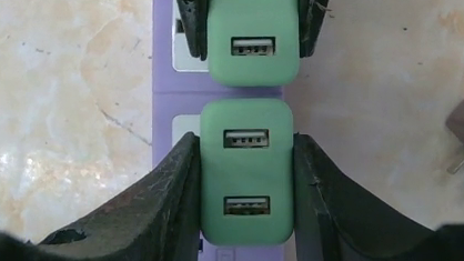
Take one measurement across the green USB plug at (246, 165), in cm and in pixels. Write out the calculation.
Real span ≈ 3.9 cm
Endpoints: (246, 99), (246, 244)
Apparent span = 244 - 99 = 145 px
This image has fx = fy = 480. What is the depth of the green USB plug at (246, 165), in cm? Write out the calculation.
Distance from the camera = focal length · real span / apparent span = 480 · 3.9 / 145 = 12.9 cm
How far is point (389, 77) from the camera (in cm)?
21.2
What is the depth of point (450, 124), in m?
0.21
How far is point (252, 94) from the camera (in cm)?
16.5
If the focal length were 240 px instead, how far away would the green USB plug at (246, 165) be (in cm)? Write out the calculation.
Distance from the camera = focal length · real span / apparent span = 240 · 3.9 / 145 = 6.5 cm
